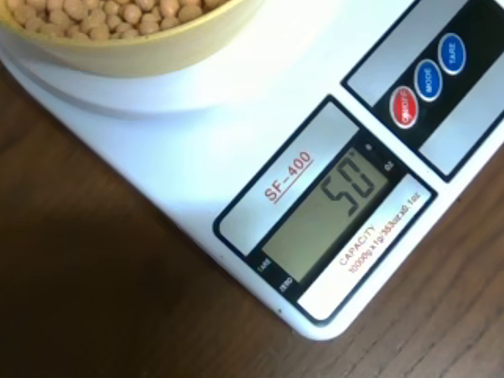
What gripper opening do I need for the display at pixel (330, 210)? Round it. 2 centimeters.
